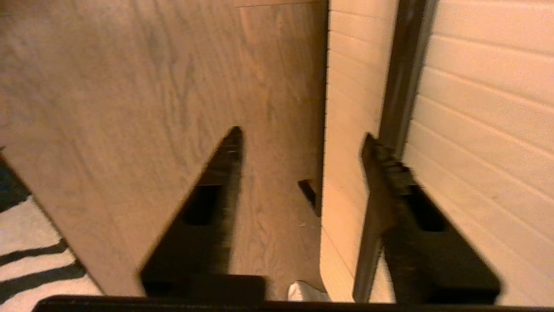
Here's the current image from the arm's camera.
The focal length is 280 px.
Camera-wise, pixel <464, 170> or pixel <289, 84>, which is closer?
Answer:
pixel <464, 170>
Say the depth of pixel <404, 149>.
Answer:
about 22.7 centimeters
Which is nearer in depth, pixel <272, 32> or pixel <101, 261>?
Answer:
pixel <272, 32>
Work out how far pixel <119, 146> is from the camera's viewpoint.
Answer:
about 39.5 centimeters
